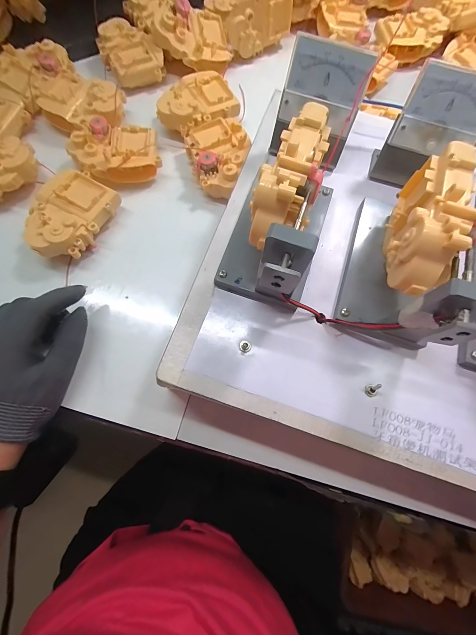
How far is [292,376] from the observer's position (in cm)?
21.3

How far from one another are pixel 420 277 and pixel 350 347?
7.0 centimetres

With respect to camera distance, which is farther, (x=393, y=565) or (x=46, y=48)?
(x=393, y=565)

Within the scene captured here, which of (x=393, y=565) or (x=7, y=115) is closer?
(x=7, y=115)

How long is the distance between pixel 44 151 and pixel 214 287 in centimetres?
31.9

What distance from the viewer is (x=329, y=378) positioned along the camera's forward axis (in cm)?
21.2

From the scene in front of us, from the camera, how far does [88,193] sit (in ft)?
0.969

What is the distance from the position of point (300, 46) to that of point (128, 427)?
0.346 metres

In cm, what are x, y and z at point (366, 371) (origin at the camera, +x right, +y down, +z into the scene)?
(9.6, 4.0, 21.4)

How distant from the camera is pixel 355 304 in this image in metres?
0.223

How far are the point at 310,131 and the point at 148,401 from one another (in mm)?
252

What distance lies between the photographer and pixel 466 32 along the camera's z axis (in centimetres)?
39.3

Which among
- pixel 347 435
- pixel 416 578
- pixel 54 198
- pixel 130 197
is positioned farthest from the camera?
pixel 416 578

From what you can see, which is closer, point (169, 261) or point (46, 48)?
point (169, 261)

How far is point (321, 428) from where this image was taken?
0.659 feet

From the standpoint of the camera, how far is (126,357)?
0.916ft

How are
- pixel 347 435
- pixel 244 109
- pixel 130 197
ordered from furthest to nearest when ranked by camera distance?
pixel 244 109 → pixel 130 197 → pixel 347 435

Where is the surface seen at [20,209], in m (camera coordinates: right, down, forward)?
(-0.259, -0.129, 0.340)

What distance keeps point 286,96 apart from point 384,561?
1.019 meters

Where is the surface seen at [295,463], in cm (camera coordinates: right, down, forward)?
(5.4, 13.7, 26.9)

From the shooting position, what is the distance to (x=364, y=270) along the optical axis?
9.07 inches

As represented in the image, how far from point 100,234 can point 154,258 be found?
65 mm

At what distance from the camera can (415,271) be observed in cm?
17.3
